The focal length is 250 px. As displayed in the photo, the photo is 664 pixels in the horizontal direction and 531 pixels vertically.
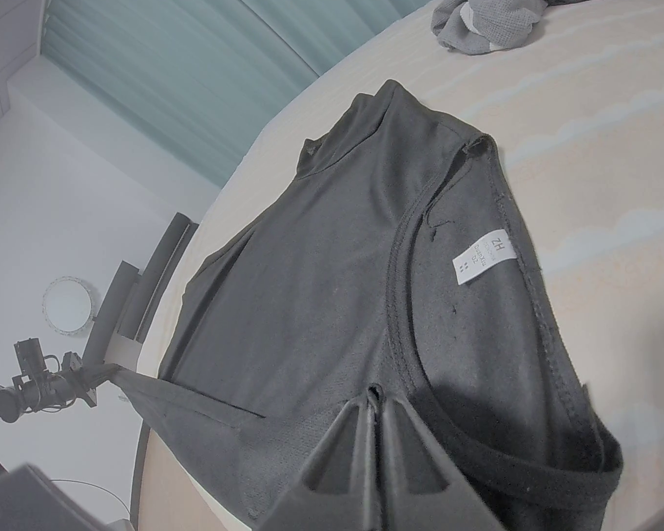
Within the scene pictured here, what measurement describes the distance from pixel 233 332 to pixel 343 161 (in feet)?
0.745

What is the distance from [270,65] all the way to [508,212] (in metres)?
1.788

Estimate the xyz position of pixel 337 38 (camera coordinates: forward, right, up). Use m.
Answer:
(1.105, -0.013, 1.247)

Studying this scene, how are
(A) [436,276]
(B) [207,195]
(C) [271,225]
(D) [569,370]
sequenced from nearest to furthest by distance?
(D) [569,370] < (A) [436,276] < (C) [271,225] < (B) [207,195]

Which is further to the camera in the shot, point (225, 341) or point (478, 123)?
point (225, 341)

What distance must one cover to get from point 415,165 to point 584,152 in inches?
4.52

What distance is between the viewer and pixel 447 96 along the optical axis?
0.206 metres

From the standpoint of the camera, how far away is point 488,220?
11.4 centimetres

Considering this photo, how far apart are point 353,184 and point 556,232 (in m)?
0.176

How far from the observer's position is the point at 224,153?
2097mm

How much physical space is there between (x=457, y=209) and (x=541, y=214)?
4.8 centimetres

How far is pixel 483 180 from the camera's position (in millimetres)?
126

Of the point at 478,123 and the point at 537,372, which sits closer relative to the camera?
the point at 537,372

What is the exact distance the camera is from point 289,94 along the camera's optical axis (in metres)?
1.489

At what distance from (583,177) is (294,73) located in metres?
1.744

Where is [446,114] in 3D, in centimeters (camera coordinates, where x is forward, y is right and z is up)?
(17.7, 9.2, 12.7)

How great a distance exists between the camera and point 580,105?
0.319 ft

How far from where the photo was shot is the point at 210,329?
12.94 inches

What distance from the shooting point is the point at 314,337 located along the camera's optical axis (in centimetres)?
17.2

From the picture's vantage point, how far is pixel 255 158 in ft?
2.757

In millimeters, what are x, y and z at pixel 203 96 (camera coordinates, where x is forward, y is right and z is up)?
(1578, -993, 1235)

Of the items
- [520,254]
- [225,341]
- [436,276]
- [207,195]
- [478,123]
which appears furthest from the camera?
[207,195]

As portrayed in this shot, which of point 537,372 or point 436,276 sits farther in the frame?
point 436,276
